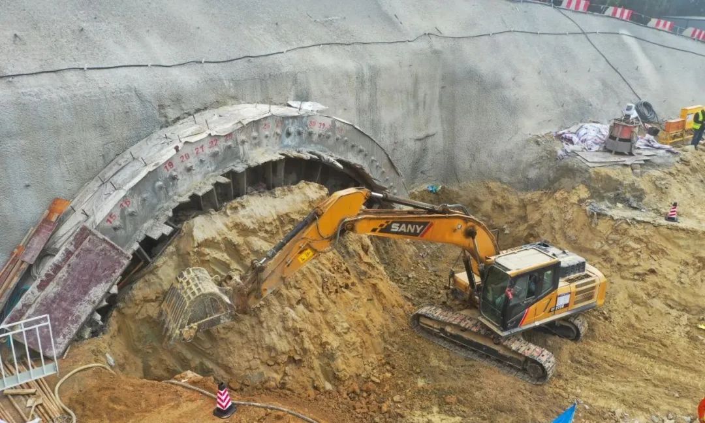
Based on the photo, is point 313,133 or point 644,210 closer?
point 313,133

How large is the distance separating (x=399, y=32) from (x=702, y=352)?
990 cm

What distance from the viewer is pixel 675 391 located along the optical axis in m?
9.71

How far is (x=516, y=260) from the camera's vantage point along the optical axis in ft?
32.6

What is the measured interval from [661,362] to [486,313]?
345 cm

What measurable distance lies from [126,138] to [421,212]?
5.10 metres

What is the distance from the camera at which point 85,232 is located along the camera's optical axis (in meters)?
7.86

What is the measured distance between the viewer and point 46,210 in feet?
28.1

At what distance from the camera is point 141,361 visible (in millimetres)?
8484

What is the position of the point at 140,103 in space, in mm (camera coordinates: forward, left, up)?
(9656, 3617, 1834)

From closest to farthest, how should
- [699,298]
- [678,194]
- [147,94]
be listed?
[147,94], [699,298], [678,194]

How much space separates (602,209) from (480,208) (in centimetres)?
304

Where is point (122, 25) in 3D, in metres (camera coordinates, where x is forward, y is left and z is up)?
(10.22, 4.15, 3.35)

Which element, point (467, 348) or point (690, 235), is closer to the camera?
point (467, 348)

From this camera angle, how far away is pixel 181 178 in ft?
30.1

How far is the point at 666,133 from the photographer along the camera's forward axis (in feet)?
55.2

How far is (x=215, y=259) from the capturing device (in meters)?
9.16

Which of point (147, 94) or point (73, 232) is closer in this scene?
point (73, 232)

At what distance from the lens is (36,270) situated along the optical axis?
8.10m

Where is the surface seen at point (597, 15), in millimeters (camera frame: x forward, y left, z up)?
(20891, -9028, 7213)

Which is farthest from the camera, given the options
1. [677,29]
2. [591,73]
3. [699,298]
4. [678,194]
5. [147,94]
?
[677,29]

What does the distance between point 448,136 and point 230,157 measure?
7437mm

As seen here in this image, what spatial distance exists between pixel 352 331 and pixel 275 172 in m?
3.38
